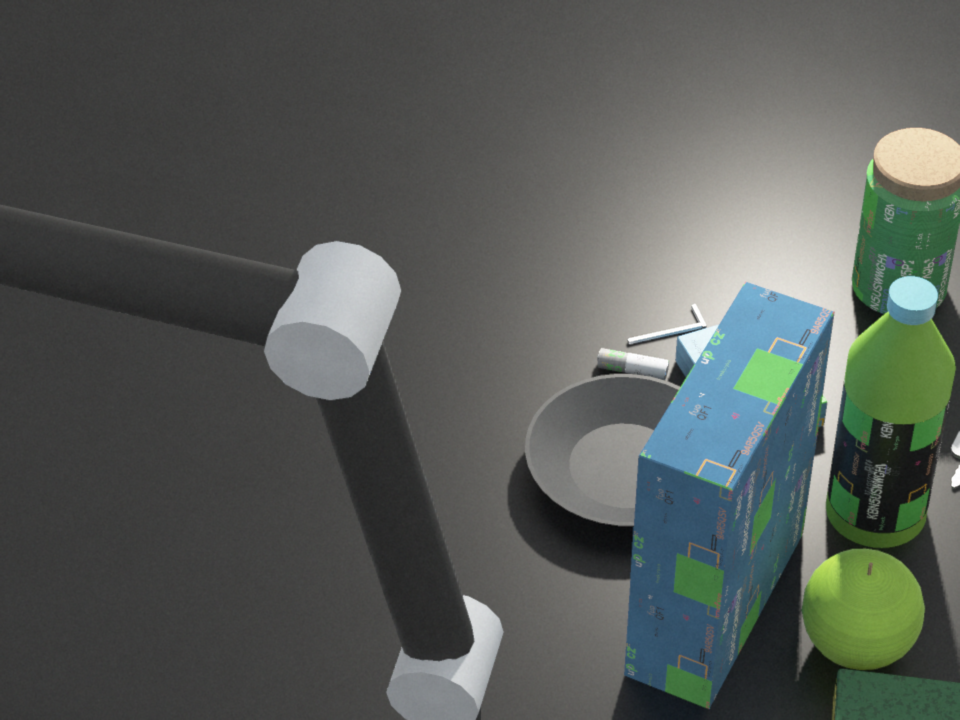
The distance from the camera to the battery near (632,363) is 1.78 meters.
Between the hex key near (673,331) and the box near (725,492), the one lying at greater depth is the hex key.
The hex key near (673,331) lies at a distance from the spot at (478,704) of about 0.47 meters.
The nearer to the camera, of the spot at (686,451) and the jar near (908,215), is the spot at (686,451).
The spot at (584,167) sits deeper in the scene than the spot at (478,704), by 0.52 meters.
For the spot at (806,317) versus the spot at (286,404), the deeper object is the spot at (286,404).
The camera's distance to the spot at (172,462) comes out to 1.73 meters.
